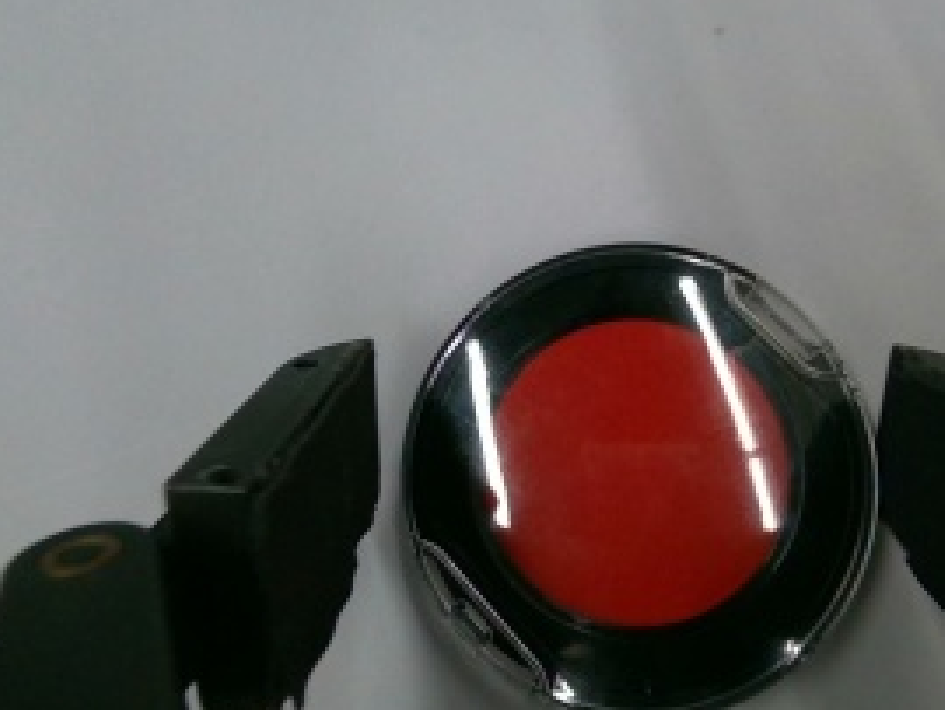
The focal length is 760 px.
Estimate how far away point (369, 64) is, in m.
0.129
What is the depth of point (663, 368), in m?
0.103
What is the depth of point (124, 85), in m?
0.130
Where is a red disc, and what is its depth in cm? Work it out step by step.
Pixel: (642, 484)
Opposite edges: (640, 320), (640, 624)
Apparent size = 624 - 320 = 304 px
Physical size ~ 3.9 cm
Distance from the camera = focal length * physical size / apparent size = 760 * 3.9 / 304 = 9.8 cm
